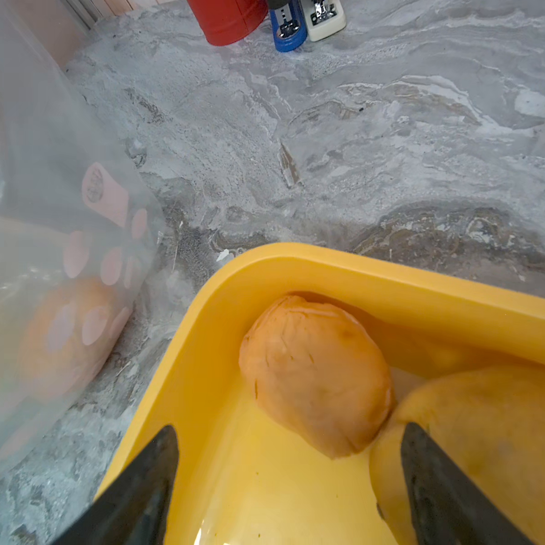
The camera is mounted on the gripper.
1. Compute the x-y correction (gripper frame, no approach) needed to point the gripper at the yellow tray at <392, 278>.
I'd say 4.1 cm right and 2.8 cm up.
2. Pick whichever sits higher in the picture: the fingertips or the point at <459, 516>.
In the picture, the fingertips appear higher than the point at <459, 516>.
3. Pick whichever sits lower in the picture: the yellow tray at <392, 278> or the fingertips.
The fingertips are lower in the picture.
